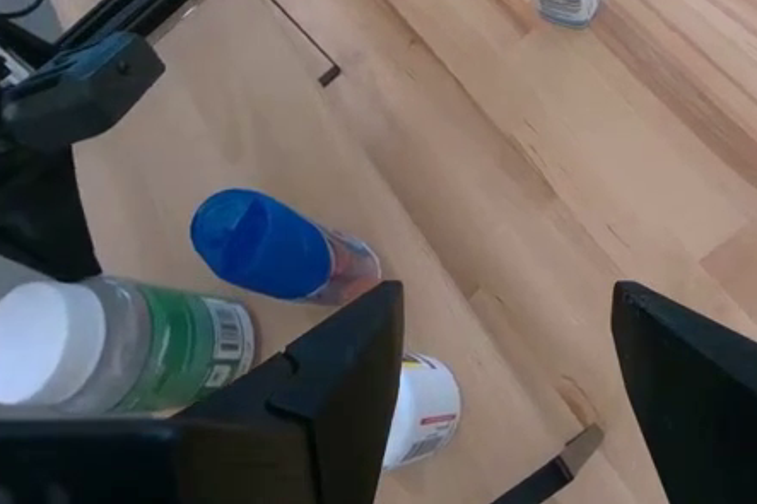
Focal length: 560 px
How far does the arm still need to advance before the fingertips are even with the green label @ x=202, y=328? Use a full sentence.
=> In the gripper's forward direction, the gap from the tips to the green label @ x=202, y=328 measures 149 millimeters.
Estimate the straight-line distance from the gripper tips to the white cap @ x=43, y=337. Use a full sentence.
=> Right now, the white cap @ x=43, y=337 is 215 millimeters from the gripper tips.
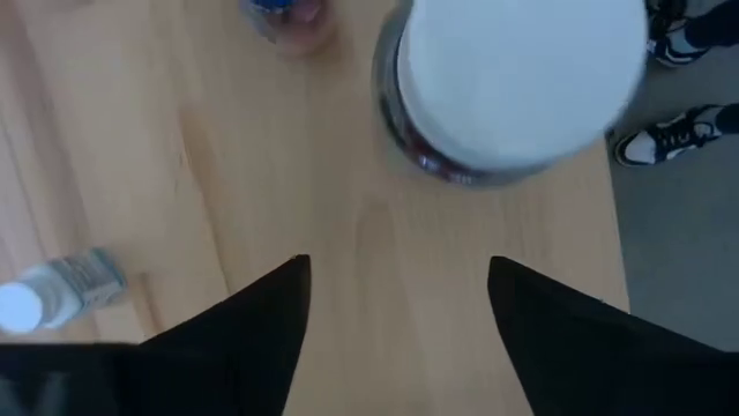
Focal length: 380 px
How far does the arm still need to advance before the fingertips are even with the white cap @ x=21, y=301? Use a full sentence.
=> In the gripper's forward direction, the gap from the tips to the white cap @ x=21, y=301 measures 134 millimeters.
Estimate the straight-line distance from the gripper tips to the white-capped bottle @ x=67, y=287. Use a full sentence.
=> Right now, the white-capped bottle @ x=67, y=287 is 313 millimeters from the gripper tips.
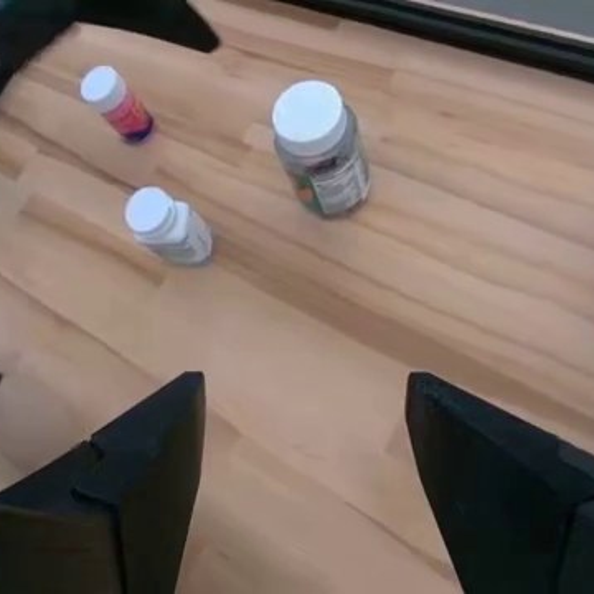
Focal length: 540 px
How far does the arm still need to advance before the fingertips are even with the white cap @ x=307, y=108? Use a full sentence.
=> In the gripper's forward direction, the gap from the tips to the white cap @ x=307, y=108 measures 296 millimeters.
